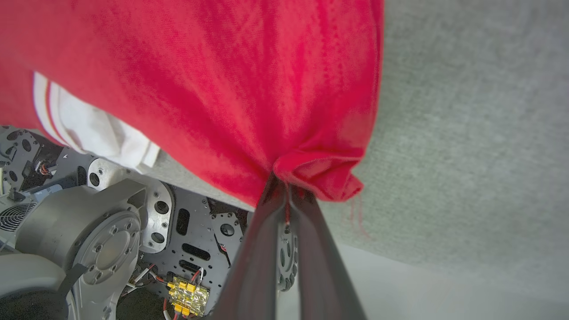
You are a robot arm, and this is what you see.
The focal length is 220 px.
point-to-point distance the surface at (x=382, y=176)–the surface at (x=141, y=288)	561 mm
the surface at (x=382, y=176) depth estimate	93 mm
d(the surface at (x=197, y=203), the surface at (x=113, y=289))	181 mm
